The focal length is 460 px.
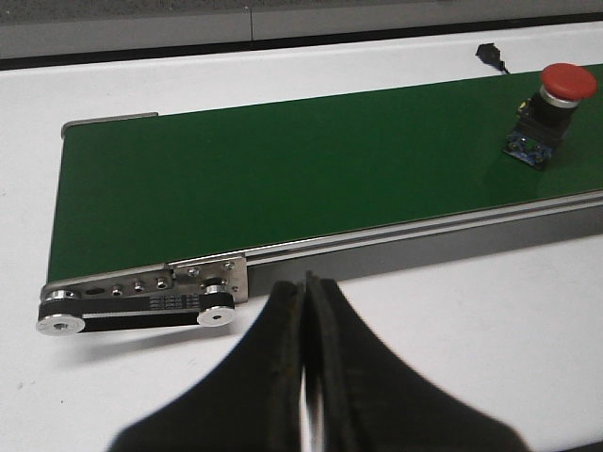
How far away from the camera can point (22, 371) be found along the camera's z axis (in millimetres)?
333

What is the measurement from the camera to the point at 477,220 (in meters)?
0.36

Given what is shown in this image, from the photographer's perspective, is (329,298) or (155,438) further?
(329,298)

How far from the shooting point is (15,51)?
53.3 centimetres

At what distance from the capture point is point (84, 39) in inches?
21.09

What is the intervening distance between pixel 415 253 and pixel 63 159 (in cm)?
29.9

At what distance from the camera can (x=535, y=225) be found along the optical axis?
16.82 inches

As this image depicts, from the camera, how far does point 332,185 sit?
0.36m

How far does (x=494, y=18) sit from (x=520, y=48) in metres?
0.06

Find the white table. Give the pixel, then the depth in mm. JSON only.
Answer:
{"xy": [471, 321], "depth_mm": 368}

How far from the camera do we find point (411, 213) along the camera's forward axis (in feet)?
1.13

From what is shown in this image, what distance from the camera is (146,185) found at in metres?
0.35

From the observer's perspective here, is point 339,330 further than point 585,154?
No

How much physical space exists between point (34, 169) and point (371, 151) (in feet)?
1.05

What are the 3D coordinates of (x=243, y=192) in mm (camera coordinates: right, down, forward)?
(-45, -10, 352)

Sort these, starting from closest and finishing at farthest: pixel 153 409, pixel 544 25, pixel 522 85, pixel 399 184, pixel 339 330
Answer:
pixel 339 330 < pixel 153 409 < pixel 399 184 < pixel 522 85 < pixel 544 25

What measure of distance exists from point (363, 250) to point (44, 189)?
299 mm

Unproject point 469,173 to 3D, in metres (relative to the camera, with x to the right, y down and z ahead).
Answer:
(0.134, -0.025, 0.372)
